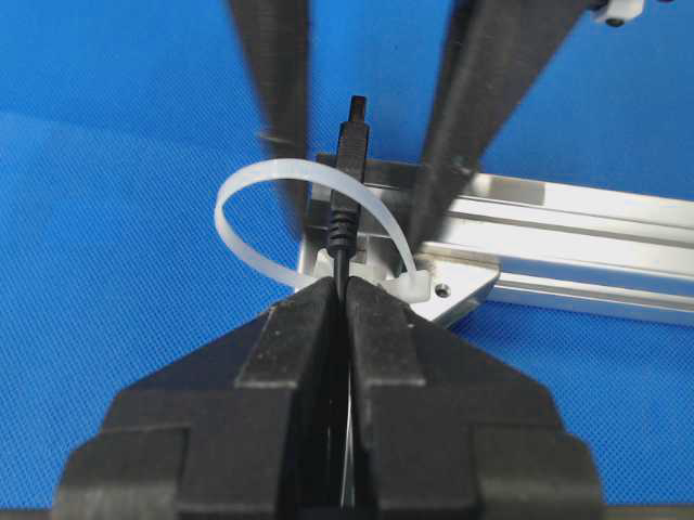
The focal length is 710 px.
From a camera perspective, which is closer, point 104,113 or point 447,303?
point 447,303

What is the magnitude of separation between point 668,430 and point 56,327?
17.8 centimetres

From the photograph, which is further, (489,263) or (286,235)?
(286,235)

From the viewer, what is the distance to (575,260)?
7.61 inches

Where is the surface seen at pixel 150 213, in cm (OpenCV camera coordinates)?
(-6.2, -1.8, 22.7)

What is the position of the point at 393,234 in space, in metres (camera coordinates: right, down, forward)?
(0.012, -0.008, 0.167)

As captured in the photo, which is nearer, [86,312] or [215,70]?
[86,312]

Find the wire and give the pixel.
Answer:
(343, 234)

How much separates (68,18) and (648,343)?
0.777 feet

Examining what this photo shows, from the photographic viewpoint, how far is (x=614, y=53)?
10.62 inches

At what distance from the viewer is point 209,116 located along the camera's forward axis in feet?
0.813

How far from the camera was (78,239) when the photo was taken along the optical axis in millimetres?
221

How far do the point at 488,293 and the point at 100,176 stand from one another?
132 millimetres

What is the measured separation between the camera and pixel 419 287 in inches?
6.91

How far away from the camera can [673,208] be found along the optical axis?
20.2 cm

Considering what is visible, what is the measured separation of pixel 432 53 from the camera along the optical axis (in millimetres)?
266

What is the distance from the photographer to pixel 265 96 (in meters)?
0.147

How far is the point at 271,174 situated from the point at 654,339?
13.7 cm
